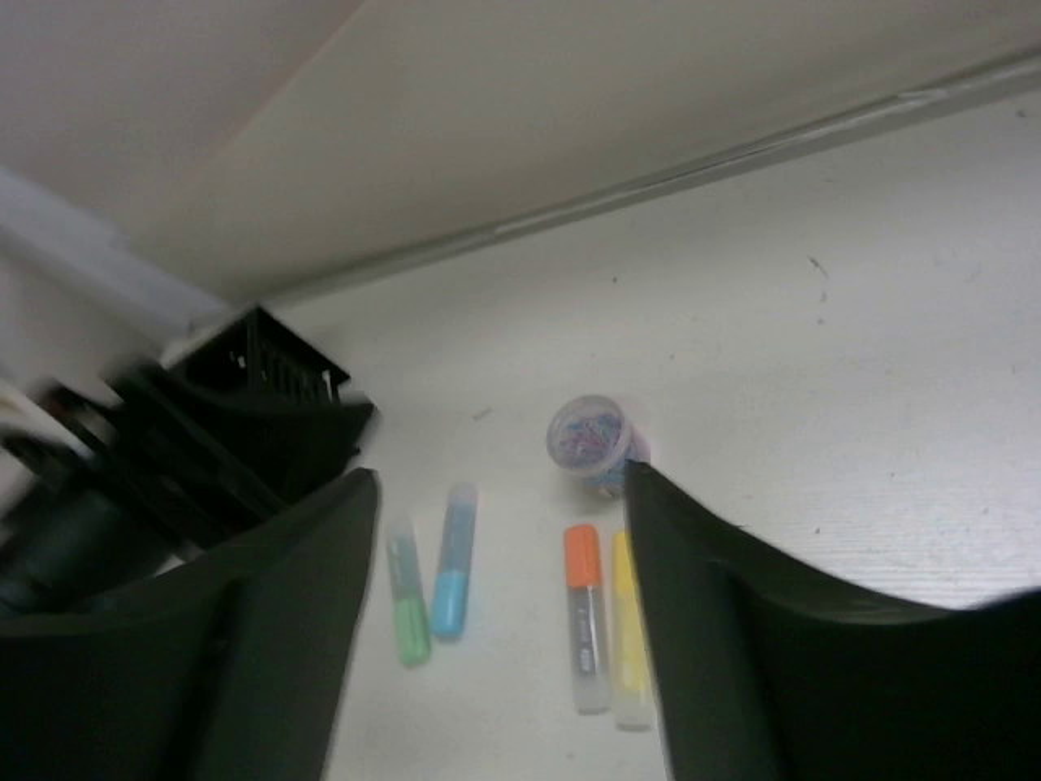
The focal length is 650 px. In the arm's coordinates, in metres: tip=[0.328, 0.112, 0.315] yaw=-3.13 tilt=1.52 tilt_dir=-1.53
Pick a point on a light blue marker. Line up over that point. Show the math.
Light blue marker: at (461, 519)
Spot straight below the gripper: (763, 702)
Gap right in the image ~ -0.197 m
Gap up in the image ~ 0.150 m
Image right, in the arm's axes = (cos(yaw), sin(yaw)) = (cos(-3.13), sin(-3.13)) = (-1.000, -0.012)
Image up, in the arm's axes = (-sin(yaw), cos(yaw)) = (0.012, -1.000)
Move = gap right * image right + gap up * image up = -0.197 * (-1.000, -0.012) + 0.150 * (0.012, -1.000) = (0.199, -0.148) m
Goal = tip + move = (0.328, 0.112) + (0.199, -0.148) = (0.527, -0.036) m
Length of the move = sqrt(0.199**2 + (-0.148)**2) = 0.248 m
Lined up already (within 0.02 m)? 0.248 >= 0.02, so no
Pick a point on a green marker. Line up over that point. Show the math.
Green marker: at (407, 586)
Spot straight below the gripper: (763, 702)
Gap right in the image ~ -0.244 m
Gap up in the image ~ 0.105 m
Image right, in the arm's axes = (cos(yaw), sin(yaw)) = (cos(-3.13), sin(-3.13)) = (-1.000, -0.012)
Image up, in the arm's axes = (-sin(yaw), cos(yaw)) = (0.012, -1.000)
Move = gap right * image right + gap up * image up = -0.244 * (-1.000, -0.012) + 0.105 * (0.012, -1.000) = (0.245, -0.102) m
Goal = tip + move = (0.328, 0.112) + (0.245, -0.102) = (0.573, 0.010) m
Length of the move = sqrt(0.245**2 + (-0.102)**2) = 0.265 m
Lined up already (within 0.02 m)? 0.265 >= 0.02, so no
